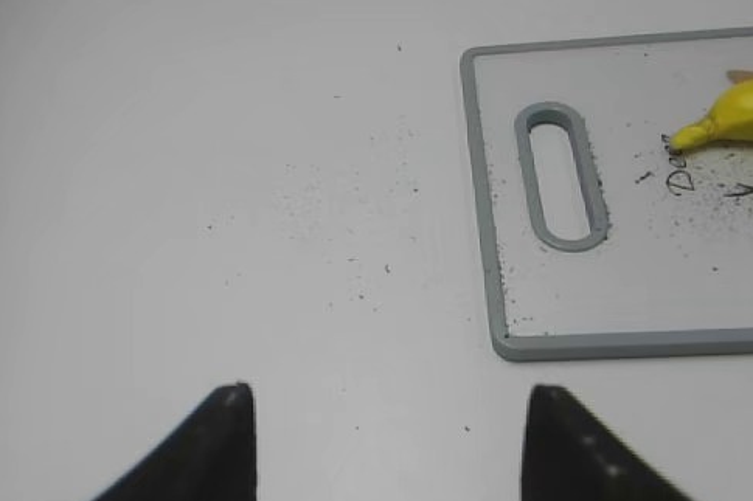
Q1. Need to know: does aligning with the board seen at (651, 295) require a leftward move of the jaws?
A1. No

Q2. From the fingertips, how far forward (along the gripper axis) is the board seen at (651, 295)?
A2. The board seen at (651, 295): 241 mm.

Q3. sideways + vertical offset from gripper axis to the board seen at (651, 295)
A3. You'd move 131 mm to the right and 83 mm down.

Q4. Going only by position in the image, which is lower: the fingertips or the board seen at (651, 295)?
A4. The fingertips are lower in the image.

